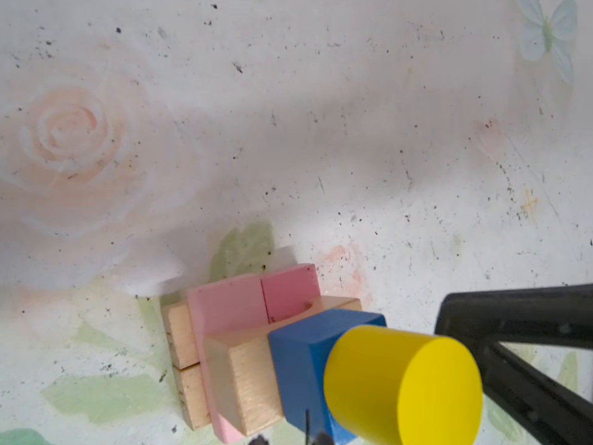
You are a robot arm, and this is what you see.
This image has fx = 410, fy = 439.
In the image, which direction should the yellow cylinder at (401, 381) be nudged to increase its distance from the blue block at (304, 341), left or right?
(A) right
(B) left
(A)
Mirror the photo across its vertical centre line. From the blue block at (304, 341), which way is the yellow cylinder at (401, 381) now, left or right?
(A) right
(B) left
(B)
